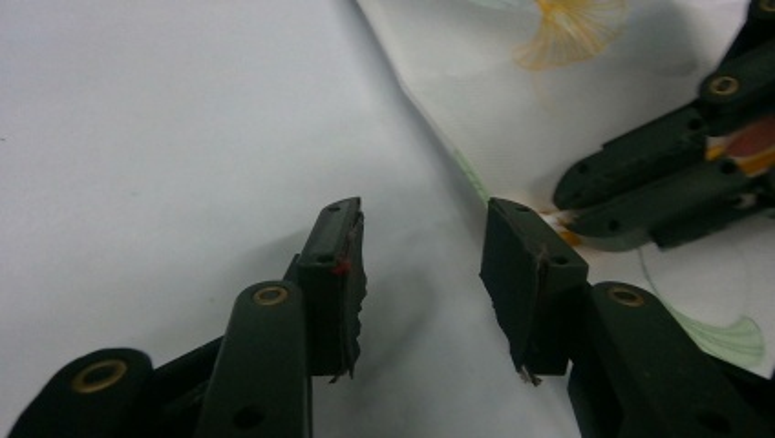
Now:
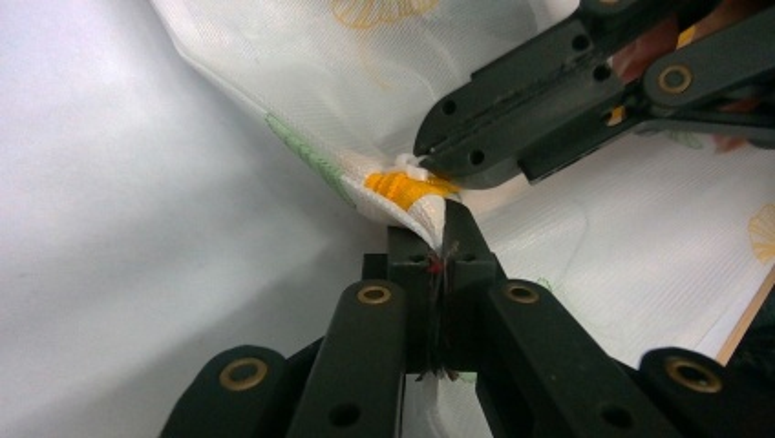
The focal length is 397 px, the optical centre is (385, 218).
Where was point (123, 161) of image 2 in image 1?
[357, 144]
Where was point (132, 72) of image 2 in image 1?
[366, 83]
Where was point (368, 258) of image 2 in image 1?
on the gripper
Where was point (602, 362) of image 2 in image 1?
on the gripper
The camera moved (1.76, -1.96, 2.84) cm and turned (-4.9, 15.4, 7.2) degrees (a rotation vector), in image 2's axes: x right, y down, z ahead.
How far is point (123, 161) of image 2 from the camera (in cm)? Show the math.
In image 1: (357, 144)
Lens distortion: small
Corrected for the turn = (357, 144) rotated by (4.9, -15.4, -7.2) degrees = (231, 114)
Disparity in x = 231 − 123 = 108 px
Pixels from centre = 231 − 385 = -154 px
Depth = (focal length × move right − pixels from centre × move ahead) ÷ disparity = (397 × 1.76 − (-154) × 2.84) ÷ 108 = (698.72 − (-437.36)) ÷ 108 = 1136.08 ÷ 108 = 10.5 cm
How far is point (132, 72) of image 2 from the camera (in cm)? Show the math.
In image 1: (366, 83)
Lens distortion: small
Corrected for the turn = (366, 83) rotated by (4.9, -15.4, -7.2) degrees = (231, 45)
Disparity in x = 231 − 132 = 99 px
Pixels from centre = 231 − 385 = -154 px
Depth = (focal length × move right − pixels from centre × move ahead) ÷ disparity = (397 × 1.76 − (-154) × 2.84) ÷ 99 = (698.72 − (-437.36)) ÷ 99 = 1136.08 ÷ 99 = 11.5 cm
